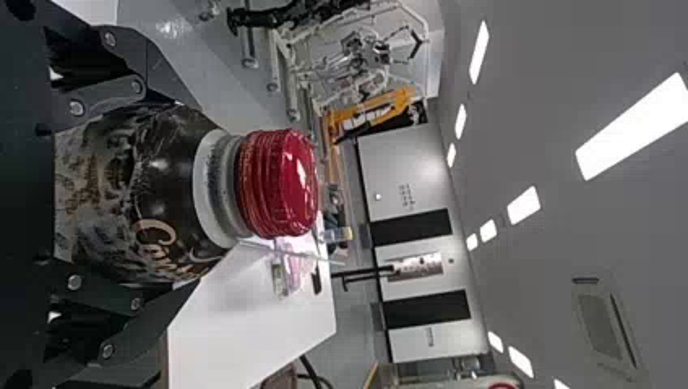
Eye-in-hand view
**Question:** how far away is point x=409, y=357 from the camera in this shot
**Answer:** 7454 mm

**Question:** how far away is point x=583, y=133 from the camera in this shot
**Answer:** 2827 mm

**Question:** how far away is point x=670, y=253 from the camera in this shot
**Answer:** 2132 mm

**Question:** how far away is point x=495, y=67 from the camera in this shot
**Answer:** 4382 mm

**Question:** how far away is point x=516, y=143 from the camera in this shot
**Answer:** 4181 mm

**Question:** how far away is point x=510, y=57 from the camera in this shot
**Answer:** 3949 mm

